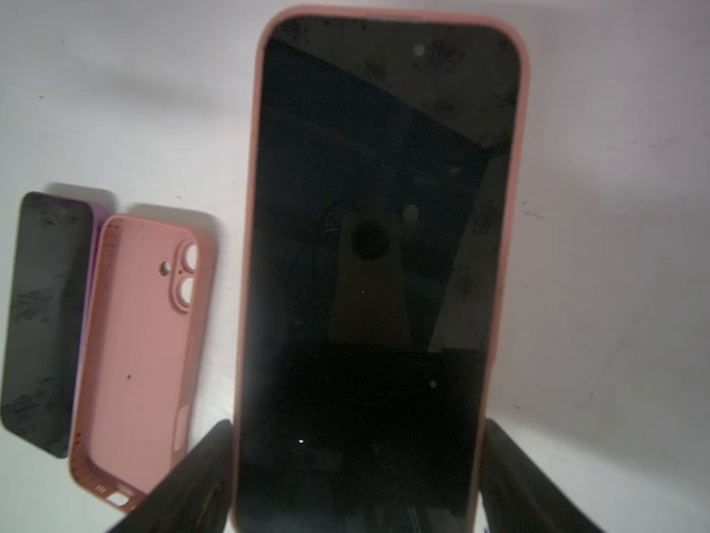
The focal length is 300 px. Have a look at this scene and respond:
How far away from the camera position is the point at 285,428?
0.090 m

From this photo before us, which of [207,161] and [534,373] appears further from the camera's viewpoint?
[207,161]

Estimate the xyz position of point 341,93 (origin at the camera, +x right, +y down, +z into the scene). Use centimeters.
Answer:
(-0.4, -4.5, 8.4)

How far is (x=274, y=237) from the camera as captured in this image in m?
0.089

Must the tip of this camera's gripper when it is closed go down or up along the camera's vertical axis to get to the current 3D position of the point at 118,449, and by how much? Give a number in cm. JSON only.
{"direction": "down", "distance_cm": 5.0}

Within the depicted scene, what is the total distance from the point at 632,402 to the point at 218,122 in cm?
21.8

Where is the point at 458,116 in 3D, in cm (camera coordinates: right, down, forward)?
(2.9, -3.9, 8.4)

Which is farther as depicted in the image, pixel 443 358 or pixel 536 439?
pixel 536 439

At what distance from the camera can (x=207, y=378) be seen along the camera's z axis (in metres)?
0.160

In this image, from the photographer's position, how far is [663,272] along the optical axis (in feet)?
0.367

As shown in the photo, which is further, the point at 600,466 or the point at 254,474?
the point at 600,466

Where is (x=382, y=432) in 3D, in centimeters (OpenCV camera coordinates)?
(0.8, 4.7, 9.1)

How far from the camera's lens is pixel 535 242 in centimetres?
12.2

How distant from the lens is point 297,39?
0.272 feet

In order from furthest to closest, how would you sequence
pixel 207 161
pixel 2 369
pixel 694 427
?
pixel 2 369 → pixel 207 161 → pixel 694 427

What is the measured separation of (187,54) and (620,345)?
0.243 metres

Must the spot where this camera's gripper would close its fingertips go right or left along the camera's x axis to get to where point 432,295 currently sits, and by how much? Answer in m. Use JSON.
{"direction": "right", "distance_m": 0.024}

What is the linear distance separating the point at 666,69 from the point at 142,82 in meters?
0.249

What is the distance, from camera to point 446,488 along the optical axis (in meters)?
0.089

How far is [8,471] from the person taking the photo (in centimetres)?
19.9

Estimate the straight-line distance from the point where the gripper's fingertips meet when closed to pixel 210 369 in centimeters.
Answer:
10.0

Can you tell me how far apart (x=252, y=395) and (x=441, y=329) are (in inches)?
2.37

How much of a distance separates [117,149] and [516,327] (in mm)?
233

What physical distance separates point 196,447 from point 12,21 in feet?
1.023

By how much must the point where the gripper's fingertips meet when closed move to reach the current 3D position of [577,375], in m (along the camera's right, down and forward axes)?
(0.088, -0.011, 0.023)

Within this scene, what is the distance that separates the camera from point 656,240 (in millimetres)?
113

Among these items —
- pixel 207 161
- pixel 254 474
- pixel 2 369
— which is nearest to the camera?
pixel 254 474
